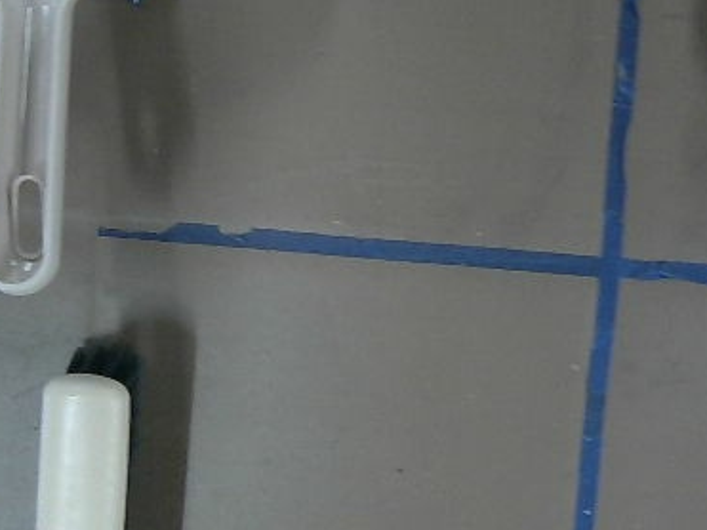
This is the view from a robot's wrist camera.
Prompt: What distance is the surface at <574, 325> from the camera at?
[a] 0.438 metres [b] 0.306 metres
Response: a

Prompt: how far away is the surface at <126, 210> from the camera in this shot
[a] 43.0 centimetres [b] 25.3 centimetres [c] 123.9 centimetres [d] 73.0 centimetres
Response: a

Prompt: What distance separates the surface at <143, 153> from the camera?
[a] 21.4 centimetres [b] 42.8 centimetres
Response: b

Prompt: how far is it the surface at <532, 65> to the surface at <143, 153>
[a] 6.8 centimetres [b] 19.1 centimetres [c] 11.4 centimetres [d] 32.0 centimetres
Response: b

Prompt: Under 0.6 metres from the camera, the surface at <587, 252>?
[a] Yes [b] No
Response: a

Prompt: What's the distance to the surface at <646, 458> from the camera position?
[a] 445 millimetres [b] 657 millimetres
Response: a

